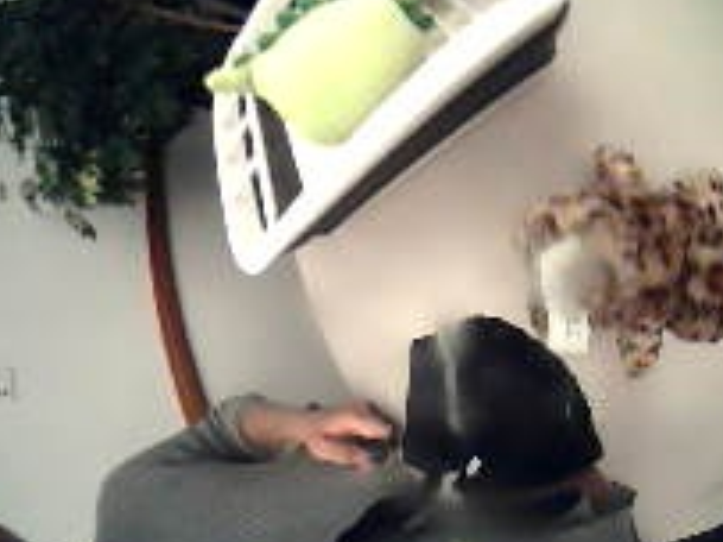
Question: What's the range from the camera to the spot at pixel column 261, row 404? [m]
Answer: The camera is separated from the spot at pixel column 261, row 404 by 0.456 metres.

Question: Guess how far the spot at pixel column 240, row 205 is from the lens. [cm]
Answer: The spot at pixel column 240, row 205 is at a depth of 28.6 centimetres.

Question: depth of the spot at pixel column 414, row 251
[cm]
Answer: From where the picture was taken, the spot at pixel column 414, row 251 is about 26.2 centimetres away.

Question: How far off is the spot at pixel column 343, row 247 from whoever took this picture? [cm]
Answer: The spot at pixel column 343, row 247 has a depth from the camera of 33.5 centimetres.

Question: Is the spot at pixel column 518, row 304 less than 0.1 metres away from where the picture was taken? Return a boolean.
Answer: false

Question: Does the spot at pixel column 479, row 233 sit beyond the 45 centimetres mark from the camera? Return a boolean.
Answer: false

